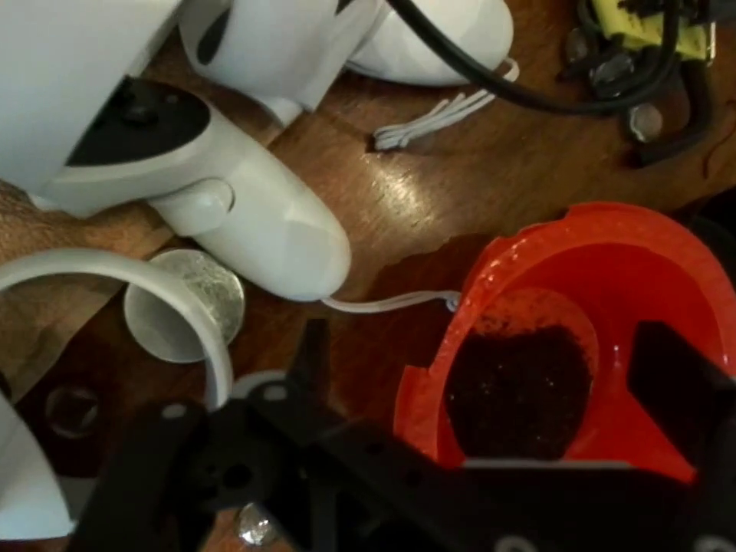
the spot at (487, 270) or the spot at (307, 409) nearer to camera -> the spot at (307, 409)
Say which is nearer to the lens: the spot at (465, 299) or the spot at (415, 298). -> the spot at (465, 299)
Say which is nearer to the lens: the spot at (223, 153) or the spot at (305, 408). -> the spot at (305, 408)
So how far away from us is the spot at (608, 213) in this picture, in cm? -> 20 cm
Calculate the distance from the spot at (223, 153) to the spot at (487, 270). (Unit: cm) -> 10 cm
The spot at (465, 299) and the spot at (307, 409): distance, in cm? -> 10 cm
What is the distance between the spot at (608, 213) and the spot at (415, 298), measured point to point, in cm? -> 8 cm
